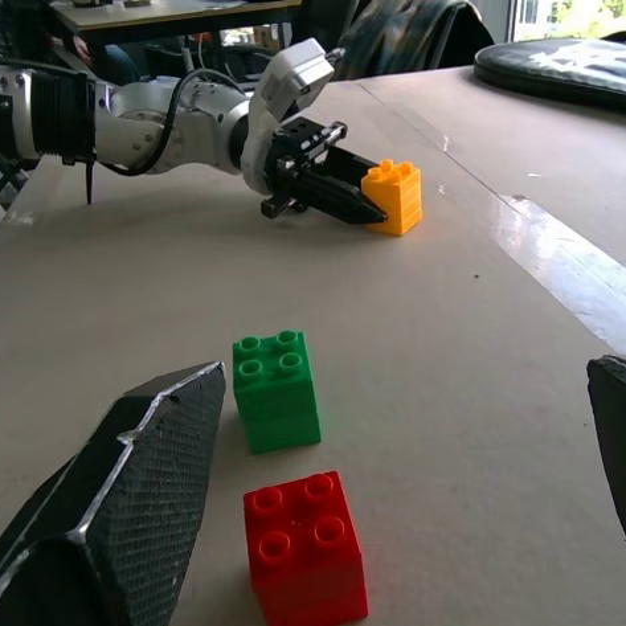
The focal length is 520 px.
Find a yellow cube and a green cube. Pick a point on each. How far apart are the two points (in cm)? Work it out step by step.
Yellow cube: pixel (395, 195), depth ≈ 34.8 cm
Green cube: pixel (275, 389), depth ≈ 20.3 cm
Gap in the image plane ≈ 12.4 cm
Depth gap = 34.8 - 20.3 = 14.5 cm
Straight-line distance = √(gap in the image plane² + depth gap²) = √(12.4² + 14.5²) = 19.1 cm
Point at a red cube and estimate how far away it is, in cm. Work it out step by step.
Pixel: (303, 549)
Edges: (250, 570), (358, 542)
Span in pixels = √((358 - 250)² + (570 - 542)²) = 112 px
Real span ≈ 3.0 cm
Distance from the camera = focal length × real span / span in pixels = 520 × 3.0 / 112 = 13.9 cm
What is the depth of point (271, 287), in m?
0.317
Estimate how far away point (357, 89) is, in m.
0.695
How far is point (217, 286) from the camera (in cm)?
32.1
